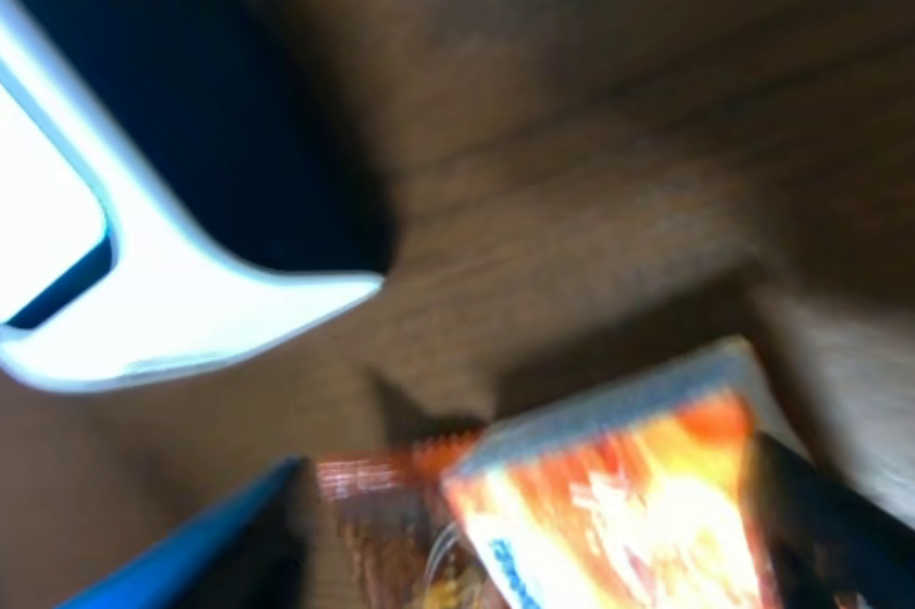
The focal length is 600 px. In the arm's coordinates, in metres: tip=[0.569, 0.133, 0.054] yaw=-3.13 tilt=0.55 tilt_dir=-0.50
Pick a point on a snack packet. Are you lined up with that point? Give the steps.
Snack packet: pixel (595, 490)
Spot straight below the gripper: (575, 436)
Error right in the image ≈ 0.005 m
Error up in the image ≈ -0.010 m
Image right, in the arm's axes = (cos(yaw), sin(yaw)) = (cos(-3.13), sin(-3.13)) = (-1.000, -0.012)
Image up, in the arm's axes = (-sin(yaw), cos(yaw)) = (0.012, -1.000)
Move = error right · image right + error up · image up = 0.005 · (-1.000, -0.012) + (-0.010) · (0.012, -1.000) = (-0.005, 0.010) m
Goal = tip + move = (0.569, 0.133) + (-0.005, 0.010) = (0.564, 0.143) m
Length of the move = √((-0.005)² + 0.010²) = 0.011 m
Lined up (within 0.02 m)? 0.011 < 0.02, so yes
